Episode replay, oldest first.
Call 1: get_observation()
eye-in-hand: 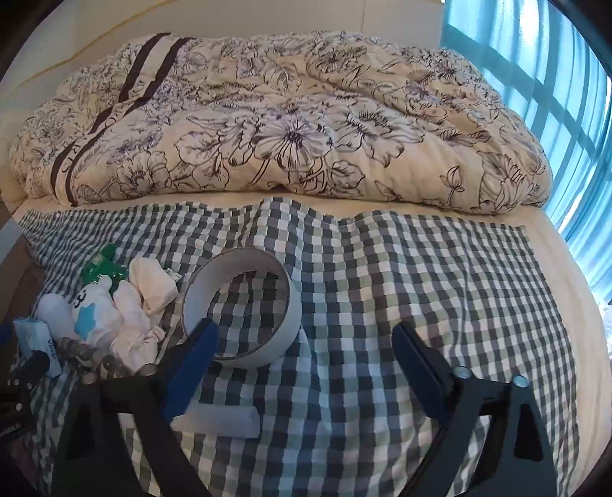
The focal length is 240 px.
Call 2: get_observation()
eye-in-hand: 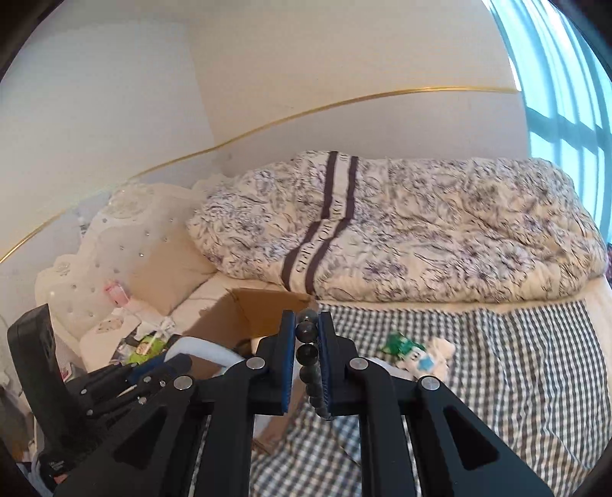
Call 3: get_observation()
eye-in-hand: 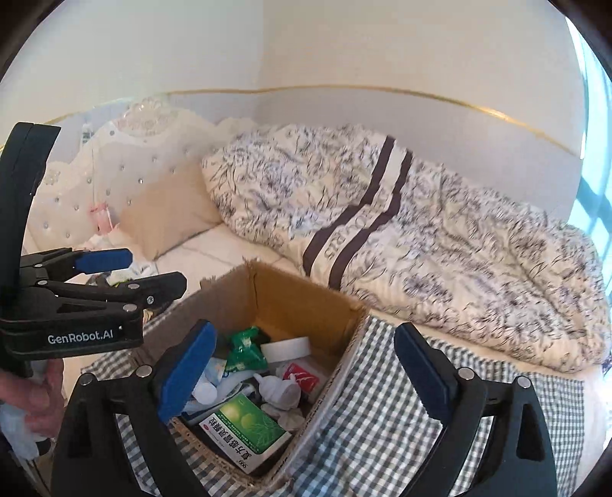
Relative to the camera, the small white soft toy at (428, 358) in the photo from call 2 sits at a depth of 336 millimetres.
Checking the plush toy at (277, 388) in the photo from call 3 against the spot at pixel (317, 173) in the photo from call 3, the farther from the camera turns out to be the spot at pixel (317, 173) in the photo from call 3.
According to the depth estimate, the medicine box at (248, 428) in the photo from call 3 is 217 millimetres from the camera.
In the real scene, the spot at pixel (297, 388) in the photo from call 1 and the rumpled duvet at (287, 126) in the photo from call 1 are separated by 259 millimetres, point to point.
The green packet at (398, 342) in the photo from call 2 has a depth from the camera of 412 millimetres.
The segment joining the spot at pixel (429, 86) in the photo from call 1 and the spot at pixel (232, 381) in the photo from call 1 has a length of 507 millimetres.
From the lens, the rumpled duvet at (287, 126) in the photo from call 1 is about 245 millimetres away.
